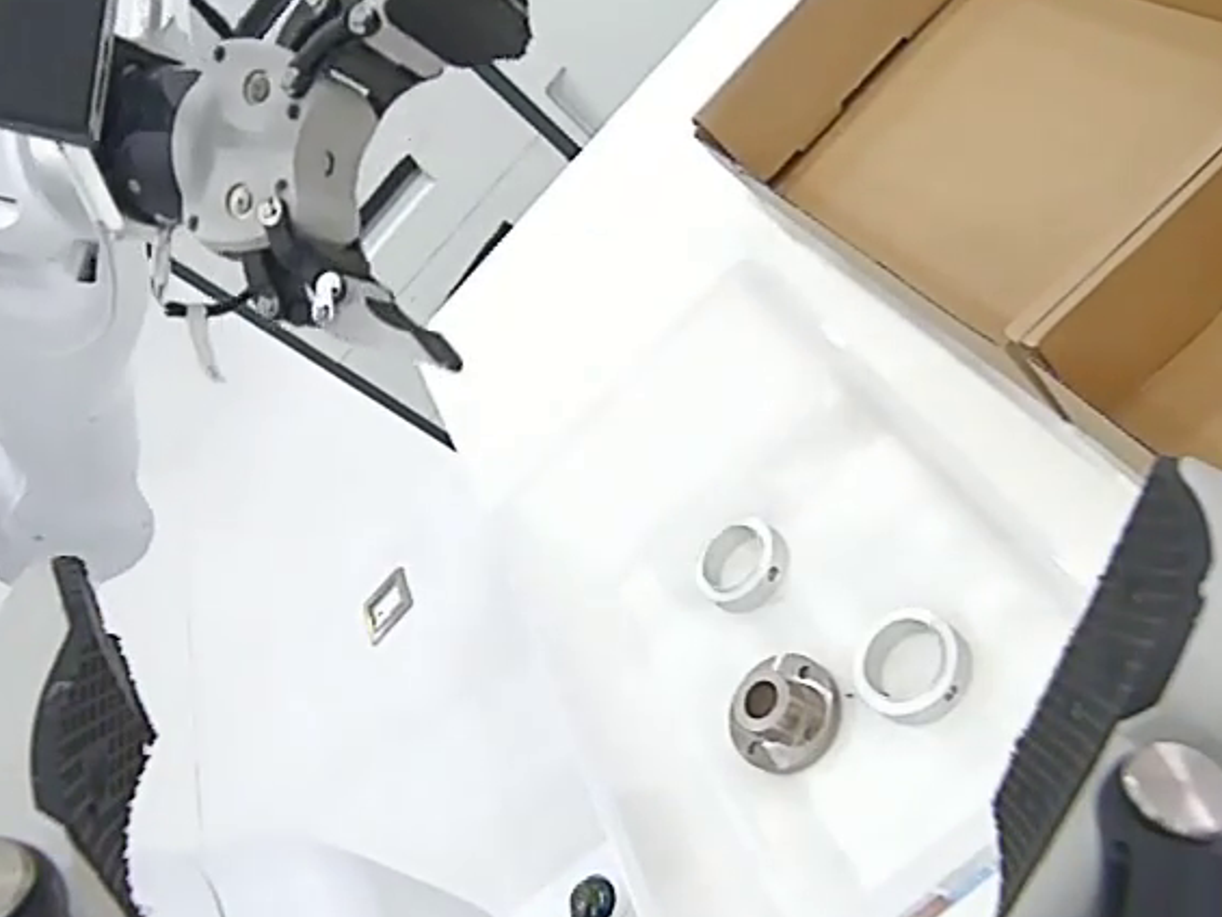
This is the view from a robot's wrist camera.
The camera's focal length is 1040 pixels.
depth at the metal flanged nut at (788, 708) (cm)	46.1
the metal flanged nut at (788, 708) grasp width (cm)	5.6
